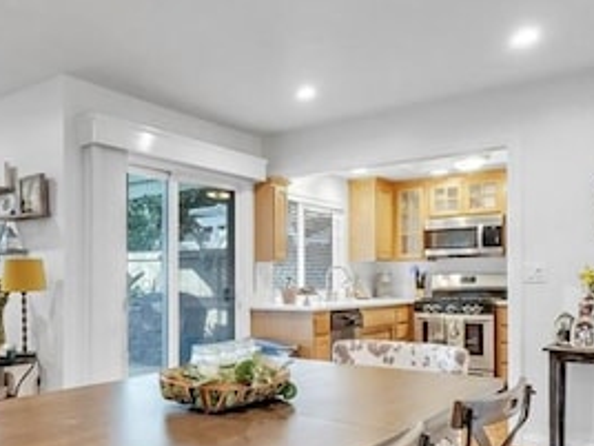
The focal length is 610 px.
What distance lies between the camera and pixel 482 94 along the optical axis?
15.4ft

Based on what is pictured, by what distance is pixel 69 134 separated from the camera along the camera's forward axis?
376cm

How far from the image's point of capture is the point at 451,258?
740 cm

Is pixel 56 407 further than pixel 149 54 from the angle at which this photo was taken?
No

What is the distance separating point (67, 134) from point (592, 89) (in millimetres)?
3258

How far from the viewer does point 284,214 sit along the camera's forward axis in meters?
5.59

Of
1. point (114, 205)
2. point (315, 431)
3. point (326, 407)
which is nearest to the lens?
point (315, 431)

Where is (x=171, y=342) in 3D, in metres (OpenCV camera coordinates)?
(-1.00, 0.95, 4.70)

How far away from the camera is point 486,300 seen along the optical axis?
7.07 metres

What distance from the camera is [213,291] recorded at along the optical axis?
5203 millimetres

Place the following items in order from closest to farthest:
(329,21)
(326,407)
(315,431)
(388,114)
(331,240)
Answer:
(315,431), (326,407), (329,21), (388,114), (331,240)

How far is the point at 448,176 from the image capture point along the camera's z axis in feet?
24.3

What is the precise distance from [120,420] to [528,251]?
348cm

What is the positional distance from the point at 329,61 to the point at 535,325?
2.15 m

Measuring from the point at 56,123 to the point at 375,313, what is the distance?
3.91m

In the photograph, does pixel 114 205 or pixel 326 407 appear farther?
pixel 114 205

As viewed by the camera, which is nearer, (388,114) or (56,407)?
(56,407)

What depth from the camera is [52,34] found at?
123 inches

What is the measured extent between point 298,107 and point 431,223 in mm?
2990

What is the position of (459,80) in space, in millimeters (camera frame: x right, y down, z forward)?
(984, -900, 4442)

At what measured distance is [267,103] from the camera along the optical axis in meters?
4.67

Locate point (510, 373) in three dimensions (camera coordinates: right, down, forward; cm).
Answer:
(133, 100, 437)

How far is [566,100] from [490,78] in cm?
46
